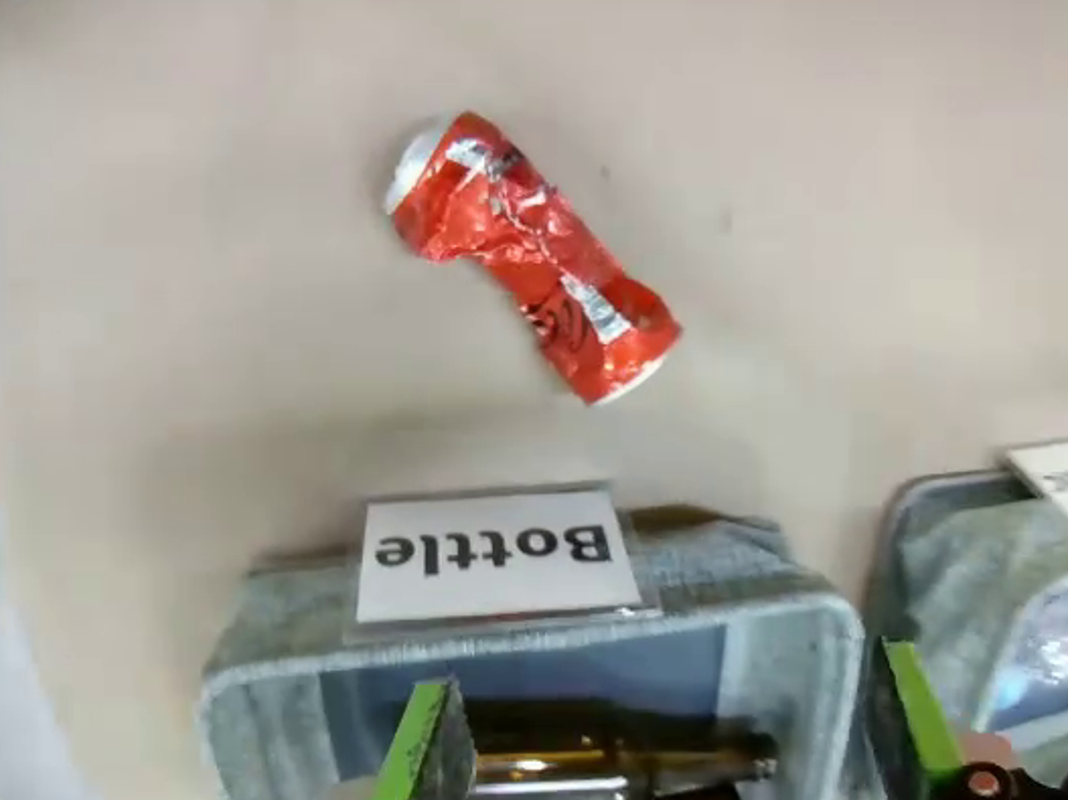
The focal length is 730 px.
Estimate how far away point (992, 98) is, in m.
0.317
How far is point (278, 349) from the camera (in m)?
0.309
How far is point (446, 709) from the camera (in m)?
0.129
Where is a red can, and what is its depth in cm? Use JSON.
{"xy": [469, 199], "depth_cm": 26.2}
